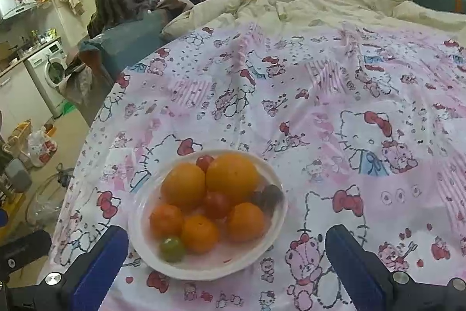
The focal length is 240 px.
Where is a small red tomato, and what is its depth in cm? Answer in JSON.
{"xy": [217, 206], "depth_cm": 26.3}
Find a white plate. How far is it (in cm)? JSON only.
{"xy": [228, 258], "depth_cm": 24.6}
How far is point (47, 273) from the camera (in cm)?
24.6
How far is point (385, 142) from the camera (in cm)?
29.0
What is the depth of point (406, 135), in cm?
28.8
